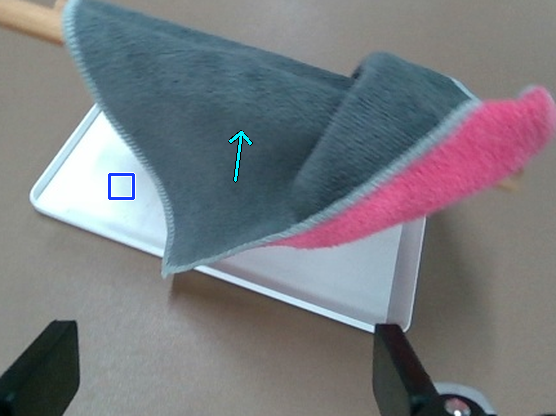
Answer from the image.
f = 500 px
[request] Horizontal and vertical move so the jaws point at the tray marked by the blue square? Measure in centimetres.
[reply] left by 7.9, then up by 2.1
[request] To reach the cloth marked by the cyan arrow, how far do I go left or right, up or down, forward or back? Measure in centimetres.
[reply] right by 0.3, then up by 6.3, then forward by 6.0
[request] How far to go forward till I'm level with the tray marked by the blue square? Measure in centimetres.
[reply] 16.2
